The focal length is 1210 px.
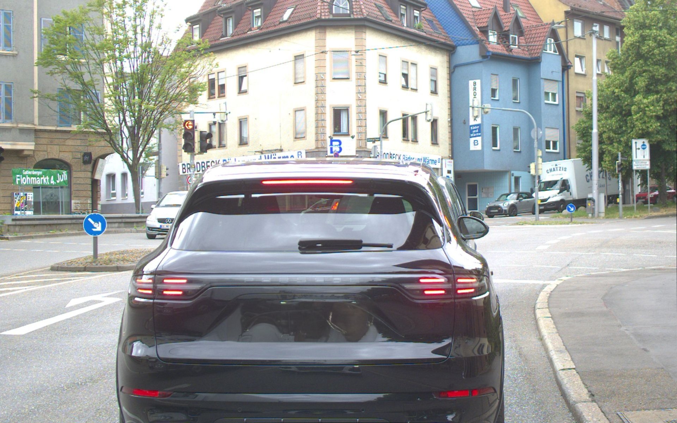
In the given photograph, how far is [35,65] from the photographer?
2158 inches

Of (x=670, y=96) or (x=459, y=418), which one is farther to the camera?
(x=670, y=96)

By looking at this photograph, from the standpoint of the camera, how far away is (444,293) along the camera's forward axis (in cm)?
567

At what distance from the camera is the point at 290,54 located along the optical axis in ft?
236

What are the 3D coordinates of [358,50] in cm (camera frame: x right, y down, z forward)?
(129, -890, 6914)

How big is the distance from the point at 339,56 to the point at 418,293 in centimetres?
6397

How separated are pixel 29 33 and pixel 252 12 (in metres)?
23.7

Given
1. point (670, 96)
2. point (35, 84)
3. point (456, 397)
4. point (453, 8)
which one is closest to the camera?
point (456, 397)

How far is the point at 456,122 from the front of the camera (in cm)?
7807

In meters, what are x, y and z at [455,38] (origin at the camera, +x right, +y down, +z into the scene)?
(7.65, -10.72, 77.34)

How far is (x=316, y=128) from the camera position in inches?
2751

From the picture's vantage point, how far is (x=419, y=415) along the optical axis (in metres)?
5.59

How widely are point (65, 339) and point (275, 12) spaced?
62931mm

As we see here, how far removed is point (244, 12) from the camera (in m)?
76.3

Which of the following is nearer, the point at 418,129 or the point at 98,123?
the point at 98,123

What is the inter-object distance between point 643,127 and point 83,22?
2998 cm

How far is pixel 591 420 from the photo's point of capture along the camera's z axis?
7.47 m

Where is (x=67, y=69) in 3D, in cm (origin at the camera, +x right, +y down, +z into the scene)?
(-1260, -641, 5669)

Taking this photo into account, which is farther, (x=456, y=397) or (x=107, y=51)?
(x=107, y=51)

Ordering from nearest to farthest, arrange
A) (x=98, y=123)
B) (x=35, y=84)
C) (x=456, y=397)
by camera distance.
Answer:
(x=456, y=397) < (x=98, y=123) < (x=35, y=84)

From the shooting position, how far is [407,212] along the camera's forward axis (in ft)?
18.2

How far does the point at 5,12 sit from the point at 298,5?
74.4 feet

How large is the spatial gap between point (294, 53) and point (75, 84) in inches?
789
